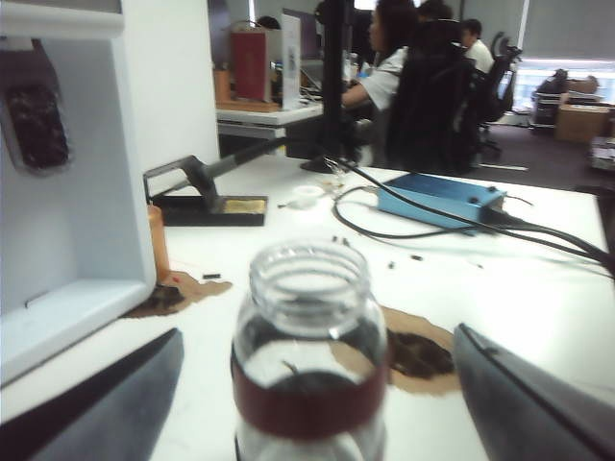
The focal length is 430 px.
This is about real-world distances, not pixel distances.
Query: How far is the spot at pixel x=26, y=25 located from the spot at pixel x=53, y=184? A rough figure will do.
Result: It's about 4 inches.
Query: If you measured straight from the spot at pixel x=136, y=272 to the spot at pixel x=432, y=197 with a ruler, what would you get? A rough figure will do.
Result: My estimate is 14 inches.
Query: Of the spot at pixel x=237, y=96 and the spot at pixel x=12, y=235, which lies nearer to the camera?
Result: Pretty sure it's the spot at pixel x=12, y=235.
